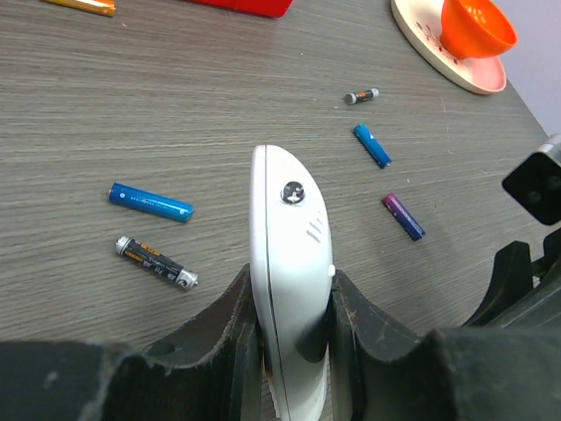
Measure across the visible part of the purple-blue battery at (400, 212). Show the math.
Real span ≈ 4.2 cm
Edge pixels: (386, 195), (421, 237)
Apparent span = √((421 - 386)² + (237 - 195)²) = 55 px
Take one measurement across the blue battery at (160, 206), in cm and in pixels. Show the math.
Real span ≈ 4.2 cm
Edge pixels: (109, 191), (191, 215)
Apparent span = √((191 - 109)² + (215 - 191)²) = 85 px
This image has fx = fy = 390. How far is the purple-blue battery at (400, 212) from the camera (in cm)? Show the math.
Distance from the camera = focal length · real span / apparent span = 390 · 4.2 / 55 = 29.8 cm
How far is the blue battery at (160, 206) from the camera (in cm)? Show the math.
Distance from the camera = focal length · real span / apparent span = 390 · 4.2 / 85 = 19.3 cm
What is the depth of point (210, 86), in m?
0.278
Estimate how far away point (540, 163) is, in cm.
22.1
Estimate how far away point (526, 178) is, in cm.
23.3
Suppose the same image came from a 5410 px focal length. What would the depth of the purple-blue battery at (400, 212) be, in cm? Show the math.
Distance from the camera = focal length · real span / apparent span = 5410 · 4.2 / 55 = 413.1 cm
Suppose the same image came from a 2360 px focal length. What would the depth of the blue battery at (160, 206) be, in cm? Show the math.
Distance from the camera = focal length · real span / apparent span = 2360 · 4.2 / 85 = 116.6 cm
